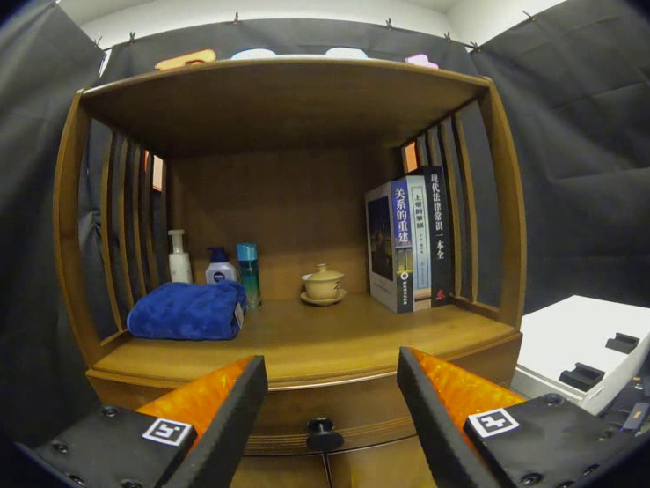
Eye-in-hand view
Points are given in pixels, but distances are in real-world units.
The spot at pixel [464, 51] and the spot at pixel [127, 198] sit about 2.15 m from each other.
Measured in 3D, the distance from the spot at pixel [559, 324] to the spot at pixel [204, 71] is 1.00 m.
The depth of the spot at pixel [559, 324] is 0.58 m.
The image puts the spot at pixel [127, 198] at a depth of 0.42 m.
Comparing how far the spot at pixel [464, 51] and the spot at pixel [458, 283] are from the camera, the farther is the spot at pixel [464, 51].
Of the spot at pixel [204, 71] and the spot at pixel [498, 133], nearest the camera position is the spot at pixel [204, 71].
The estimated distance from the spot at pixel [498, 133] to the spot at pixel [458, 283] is 0.31 m.
